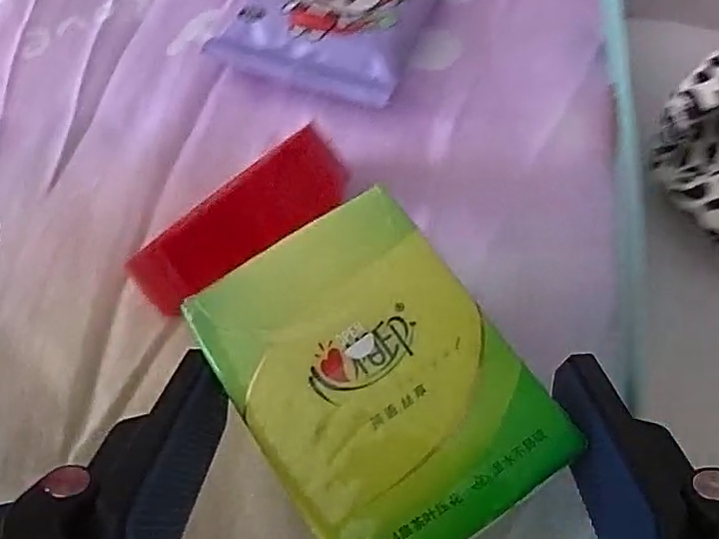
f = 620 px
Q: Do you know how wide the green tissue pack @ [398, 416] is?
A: approx. 44 millimetres
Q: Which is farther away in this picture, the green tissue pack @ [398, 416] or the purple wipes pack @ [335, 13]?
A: the purple wipes pack
